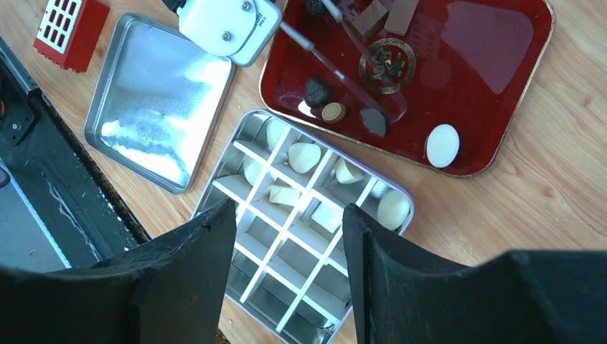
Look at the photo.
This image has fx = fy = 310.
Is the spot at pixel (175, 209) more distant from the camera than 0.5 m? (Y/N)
N
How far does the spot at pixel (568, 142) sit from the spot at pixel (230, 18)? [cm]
29.9 cm
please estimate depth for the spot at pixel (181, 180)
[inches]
15.2 in
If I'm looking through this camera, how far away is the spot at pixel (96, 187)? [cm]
43.1 cm
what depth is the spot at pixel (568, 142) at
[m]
0.268 m
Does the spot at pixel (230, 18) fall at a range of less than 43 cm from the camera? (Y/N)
Y
